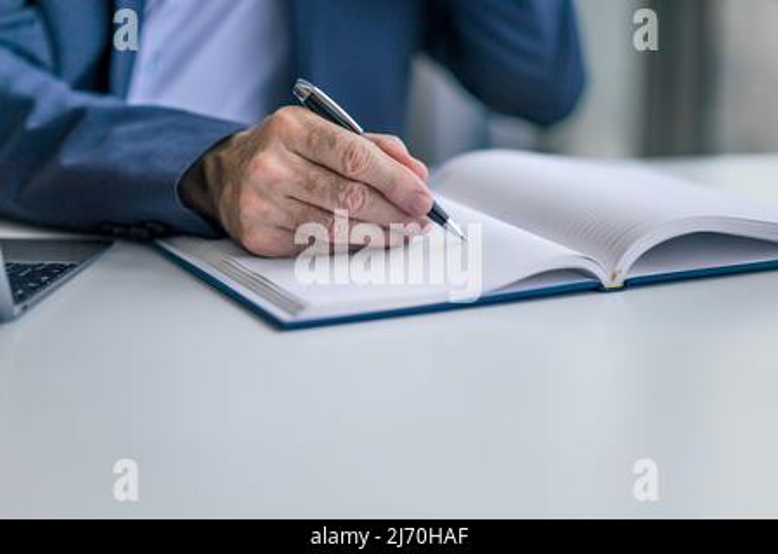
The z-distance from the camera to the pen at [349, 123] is 77 cm.
